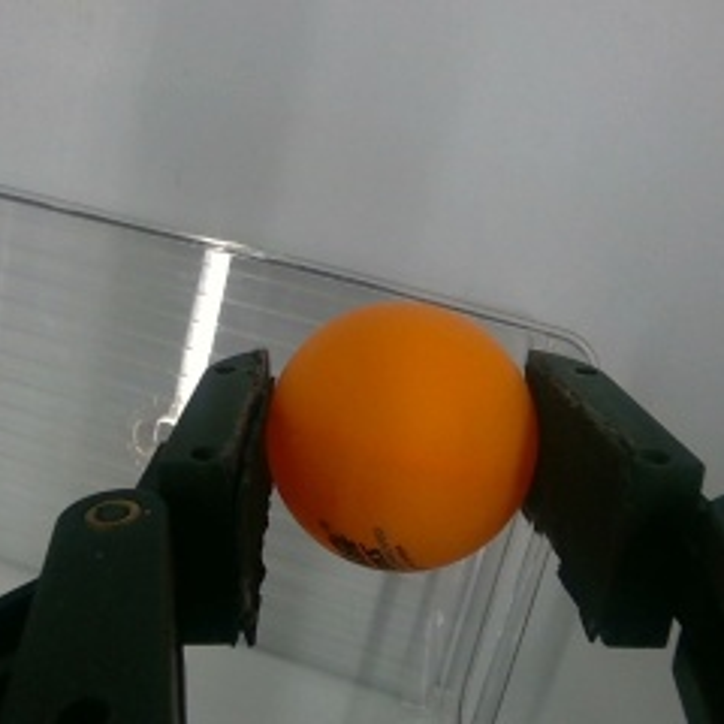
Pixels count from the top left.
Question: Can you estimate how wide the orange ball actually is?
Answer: Roughly 3.5 centimeters.

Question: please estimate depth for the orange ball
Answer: 7.6 centimeters, roughly.

